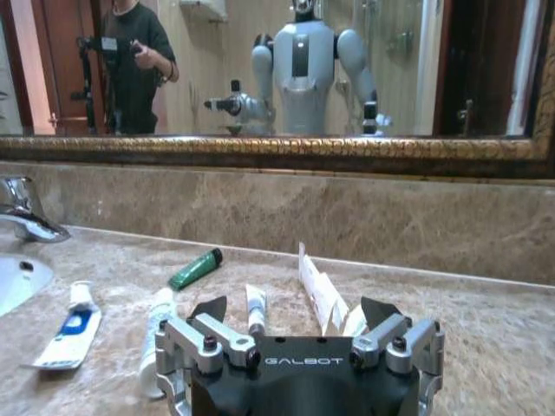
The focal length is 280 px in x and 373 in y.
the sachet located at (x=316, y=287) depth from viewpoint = 41 cm
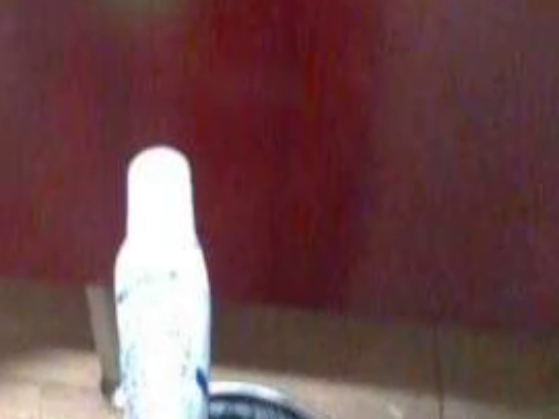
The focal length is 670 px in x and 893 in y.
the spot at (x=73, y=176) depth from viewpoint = 55 cm
